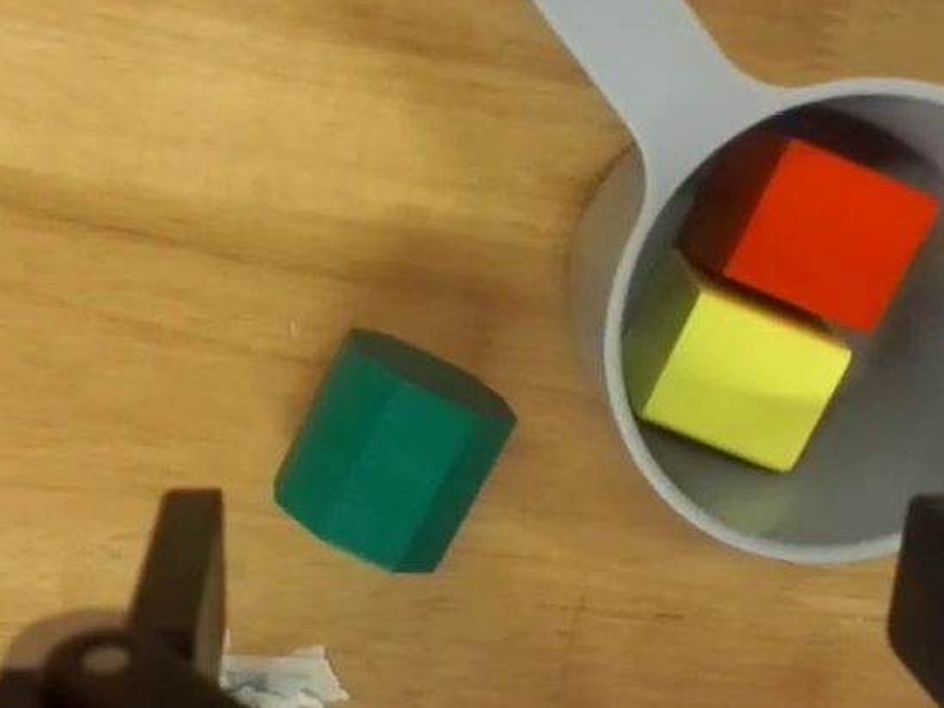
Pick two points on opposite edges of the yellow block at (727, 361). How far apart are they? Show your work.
True size ≈ 2.9 cm
Endpoints: (690, 436), (757, 303)
Size in the image = √((757 - 690)² + (436 - 303)²) = 149 px
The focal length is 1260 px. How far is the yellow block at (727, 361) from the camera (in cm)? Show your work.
Depth = focal length · true size / size in the image = 1260 · 2.9 / 149 = 24.5 cm
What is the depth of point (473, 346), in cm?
27.6
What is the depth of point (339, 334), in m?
0.27
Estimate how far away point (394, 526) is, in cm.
24.7
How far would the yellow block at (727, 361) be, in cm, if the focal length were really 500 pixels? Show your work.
Depth = focal length · true size / size in the image = 500 · 2.9 / 149 = 9.7 cm
